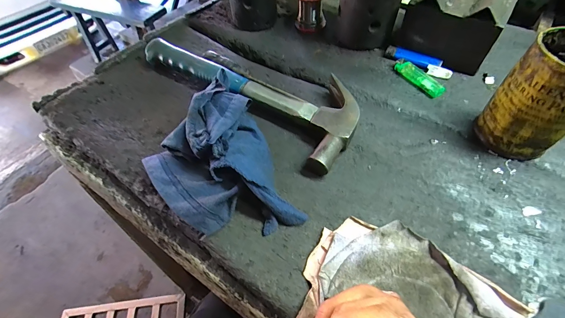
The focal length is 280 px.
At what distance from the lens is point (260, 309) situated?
0.262m

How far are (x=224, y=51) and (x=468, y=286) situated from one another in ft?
1.484

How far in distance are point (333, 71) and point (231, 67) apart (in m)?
0.151

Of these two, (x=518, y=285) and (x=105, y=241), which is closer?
(x=518, y=285)

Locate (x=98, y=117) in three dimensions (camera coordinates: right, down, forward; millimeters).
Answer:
(-254, -58, 394)

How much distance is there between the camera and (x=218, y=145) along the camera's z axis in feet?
0.932

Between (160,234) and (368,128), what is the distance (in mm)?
276

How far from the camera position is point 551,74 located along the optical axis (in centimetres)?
24.7

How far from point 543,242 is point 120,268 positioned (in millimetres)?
1267

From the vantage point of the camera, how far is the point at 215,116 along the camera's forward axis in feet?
0.997

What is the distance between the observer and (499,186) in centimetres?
29.9

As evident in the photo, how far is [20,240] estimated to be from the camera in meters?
1.184

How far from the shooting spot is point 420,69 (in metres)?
0.400

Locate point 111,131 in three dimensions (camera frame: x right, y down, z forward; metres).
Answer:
(-0.228, -0.037, 0.378)

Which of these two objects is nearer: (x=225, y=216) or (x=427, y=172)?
(x=225, y=216)

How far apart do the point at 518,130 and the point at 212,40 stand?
17.74 inches

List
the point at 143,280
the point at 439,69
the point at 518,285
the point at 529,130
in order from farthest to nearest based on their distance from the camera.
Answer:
the point at 143,280, the point at 439,69, the point at 529,130, the point at 518,285

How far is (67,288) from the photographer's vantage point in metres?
1.082

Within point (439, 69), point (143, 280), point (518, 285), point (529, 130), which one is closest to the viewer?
point (518, 285)

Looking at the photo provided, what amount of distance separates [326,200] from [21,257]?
4.676 feet

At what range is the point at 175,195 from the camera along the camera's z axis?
10.98 inches

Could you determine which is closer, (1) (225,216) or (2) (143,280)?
(1) (225,216)

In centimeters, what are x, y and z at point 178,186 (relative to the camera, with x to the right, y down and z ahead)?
(-10.4, 2.8, 28.5)
